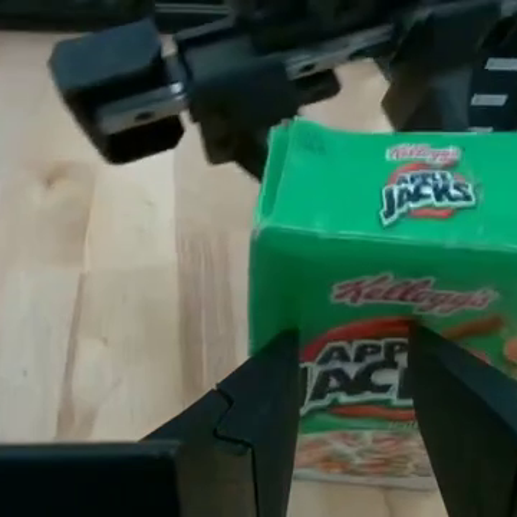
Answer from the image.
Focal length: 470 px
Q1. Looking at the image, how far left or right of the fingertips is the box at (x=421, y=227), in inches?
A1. right: 0.5

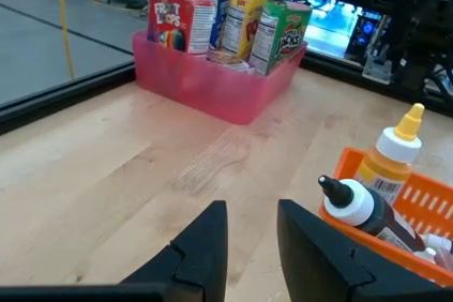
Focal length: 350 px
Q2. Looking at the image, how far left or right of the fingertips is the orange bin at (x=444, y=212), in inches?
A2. right: 7.0

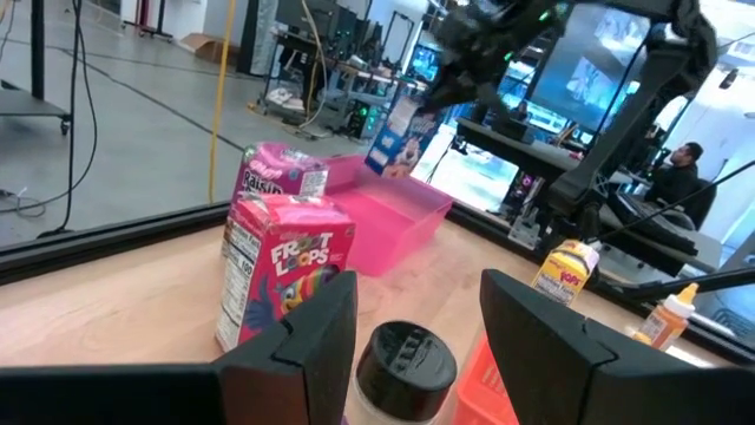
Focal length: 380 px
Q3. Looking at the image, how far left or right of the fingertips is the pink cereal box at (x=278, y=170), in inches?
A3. left: 3.9

